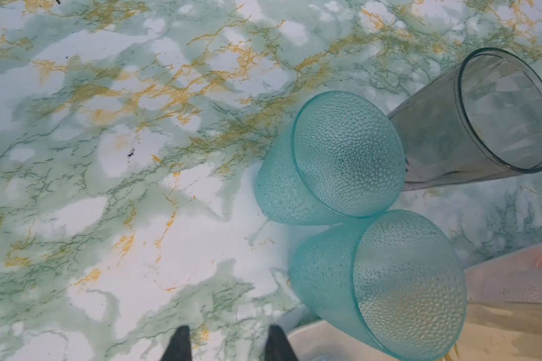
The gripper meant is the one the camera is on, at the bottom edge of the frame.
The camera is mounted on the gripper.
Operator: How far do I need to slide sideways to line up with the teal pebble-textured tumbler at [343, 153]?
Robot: 0.076 meters to the right.
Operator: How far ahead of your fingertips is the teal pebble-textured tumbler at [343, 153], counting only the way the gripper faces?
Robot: ~0.126 meters.
